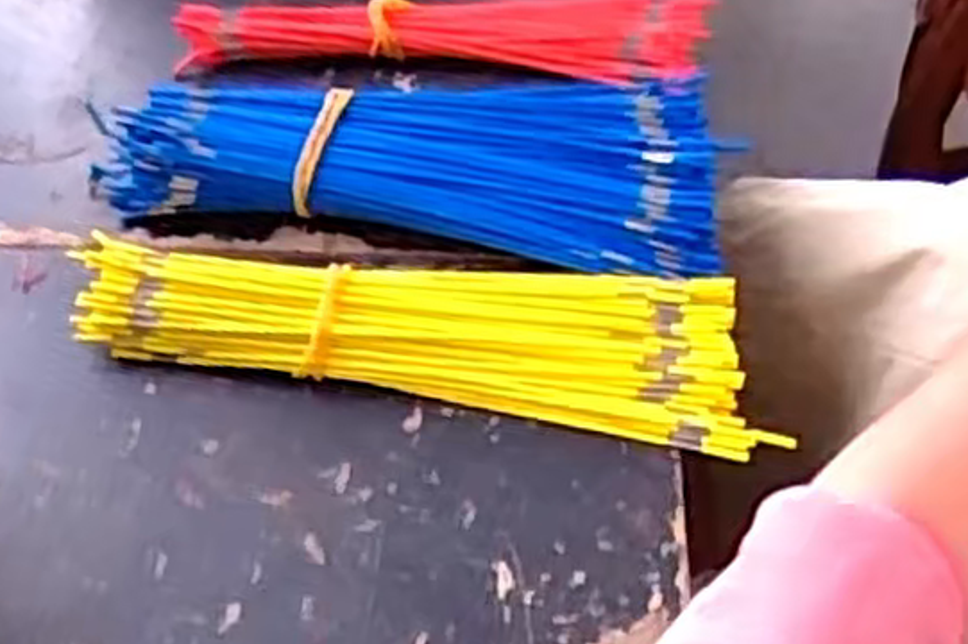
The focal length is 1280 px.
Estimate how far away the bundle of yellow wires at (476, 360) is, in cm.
47.2
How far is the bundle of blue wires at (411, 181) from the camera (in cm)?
52.3
